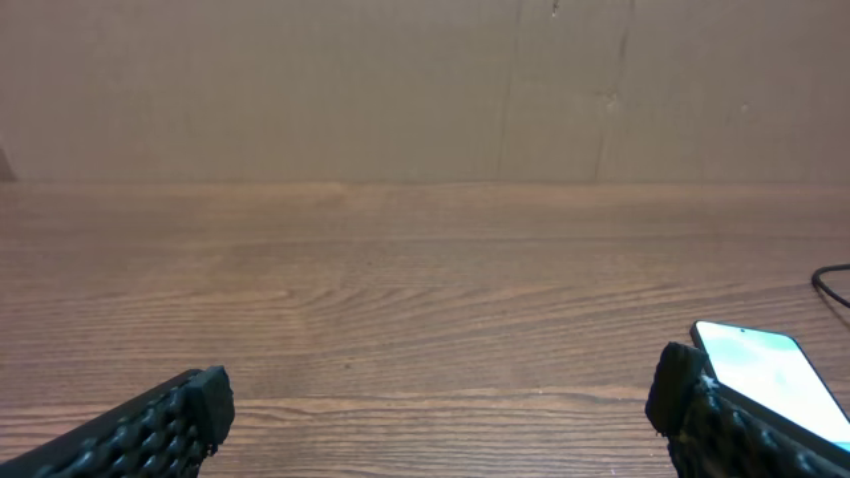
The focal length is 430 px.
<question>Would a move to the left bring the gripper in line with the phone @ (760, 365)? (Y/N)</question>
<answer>N</answer>
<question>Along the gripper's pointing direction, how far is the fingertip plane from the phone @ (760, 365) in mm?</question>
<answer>176 mm</answer>
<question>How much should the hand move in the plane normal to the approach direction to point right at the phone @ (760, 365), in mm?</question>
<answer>right 251 mm / down 153 mm</answer>
